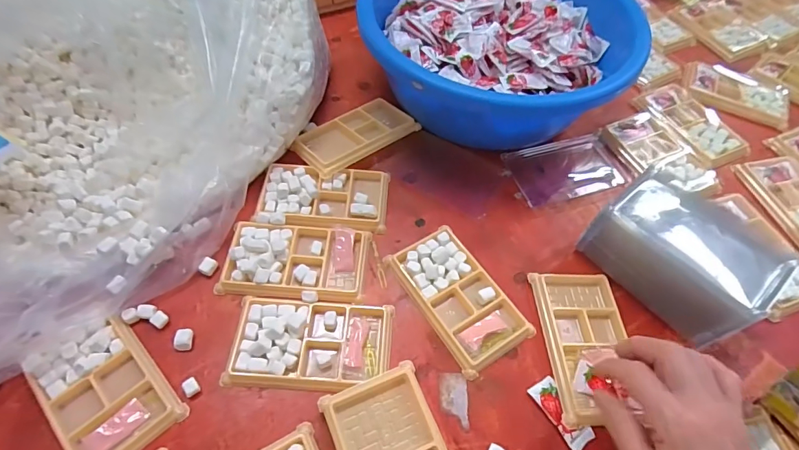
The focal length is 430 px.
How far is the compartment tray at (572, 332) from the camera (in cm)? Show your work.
Edges: (565, 274), (602, 425)
Real span ~ 14.1 cm
Span in pixels = sqrt((602 - 565)**2 + (425 - 274)**2) = 155 px
Distance = focal length * real span / span in pixels = 430 * 14.1 / 155 = 39.1 cm
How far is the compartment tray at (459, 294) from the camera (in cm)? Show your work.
Edges: (418, 240), (502, 355)
Real span ~ 13.5 cm
Span in pixels = sqrt((502 - 418)**2 + (355 - 240)**2) = 142 px
Distance = focal length * real span / span in pixels = 430 * 13.5 / 142 = 40.9 cm
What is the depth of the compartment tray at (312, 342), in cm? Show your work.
Edges: (233, 342), (390, 352)
Real span ~ 13.6 cm
Span in pixels = sqrt((390 - 233)**2 + (352 - 342)**2) = 157 px
Distance = focal length * real span / span in pixels = 430 * 13.6 / 157 = 37.2 cm
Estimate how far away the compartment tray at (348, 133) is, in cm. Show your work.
Edges: (303, 160), (401, 110)
Real span ~ 12.9 cm
Span in pixels = sqrt((401 - 303)**2 + (160 - 110)**2) = 110 px
Distance = focal length * real span / span in pixels = 430 * 12.9 / 110 = 50.4 cm
